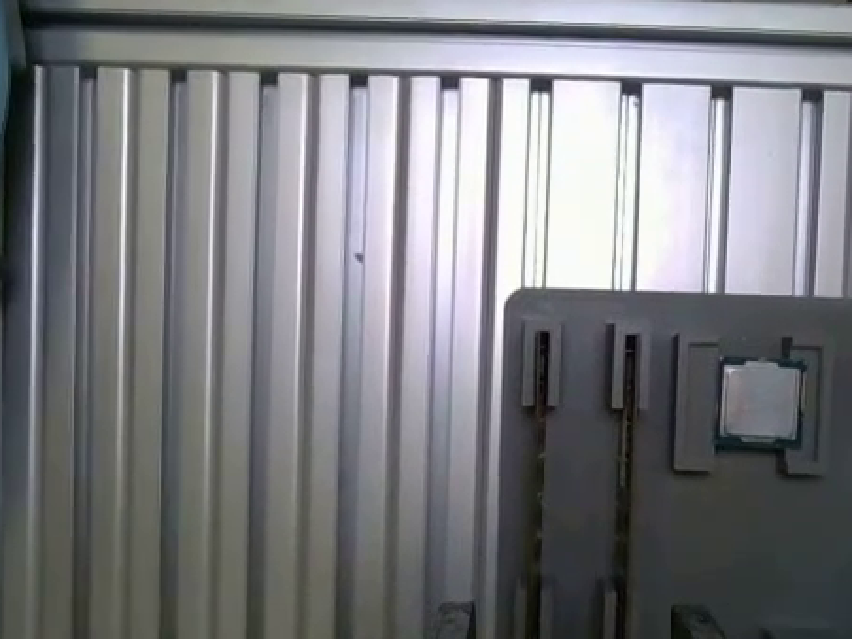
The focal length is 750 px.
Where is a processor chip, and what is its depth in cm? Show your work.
Position in the image: (760, 390)
Opposite edges: (758, 447), (762, 360)
Size in pixels = √((762 - 758)² + (447 - 360)²) = 87 px
Real size ≈ 3.6 cm
Depth = focal length × real size / size in pixels = 750 × 3.6 / 87 = 31.0 cm
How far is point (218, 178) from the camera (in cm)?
32.4
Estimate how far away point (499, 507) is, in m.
0.323
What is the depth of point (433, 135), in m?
0.323
